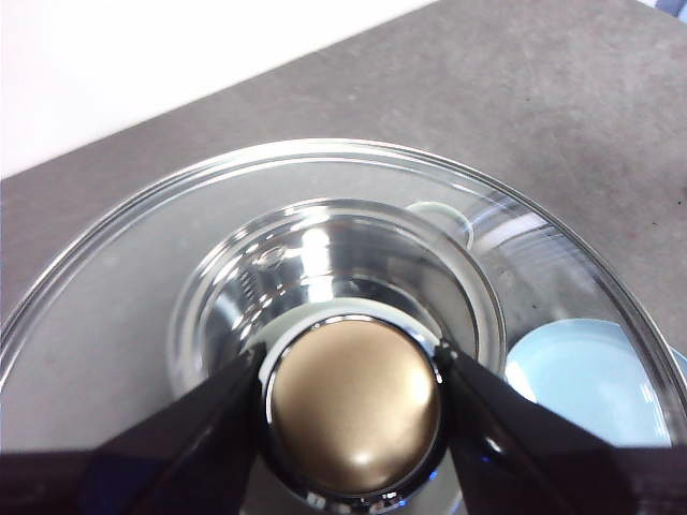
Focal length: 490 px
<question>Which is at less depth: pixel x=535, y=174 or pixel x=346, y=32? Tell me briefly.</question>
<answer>Pixel x=535, y=174, by the look of it.</answer>
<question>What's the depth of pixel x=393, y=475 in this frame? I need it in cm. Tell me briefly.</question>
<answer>That's 9.9 cm.</answer>
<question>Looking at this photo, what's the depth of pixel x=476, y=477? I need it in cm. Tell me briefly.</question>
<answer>Maybe 9.7 cm.</answer>
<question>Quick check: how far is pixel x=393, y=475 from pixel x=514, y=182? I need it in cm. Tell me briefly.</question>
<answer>57.4 cm</answer>
